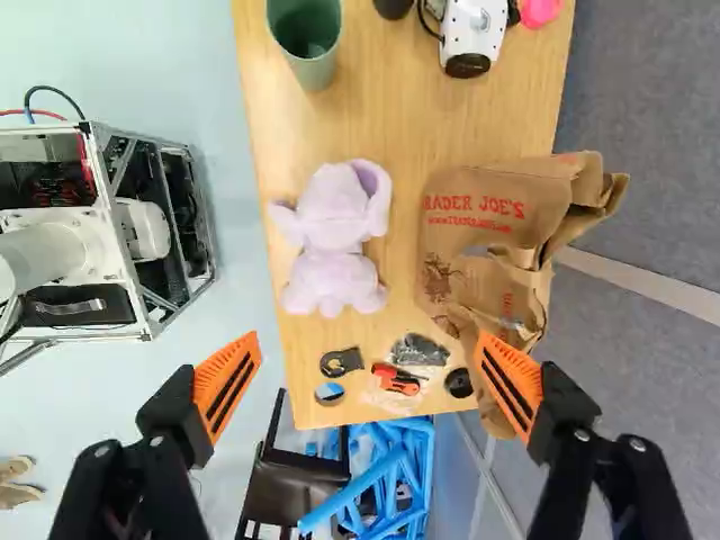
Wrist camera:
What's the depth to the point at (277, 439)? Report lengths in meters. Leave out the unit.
1.560
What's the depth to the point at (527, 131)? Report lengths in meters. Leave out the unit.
0.509
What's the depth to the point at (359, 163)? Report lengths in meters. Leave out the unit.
0.405
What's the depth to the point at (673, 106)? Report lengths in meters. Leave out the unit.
0.345
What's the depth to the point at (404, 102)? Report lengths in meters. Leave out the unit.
0.464
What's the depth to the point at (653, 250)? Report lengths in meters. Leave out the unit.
0.391
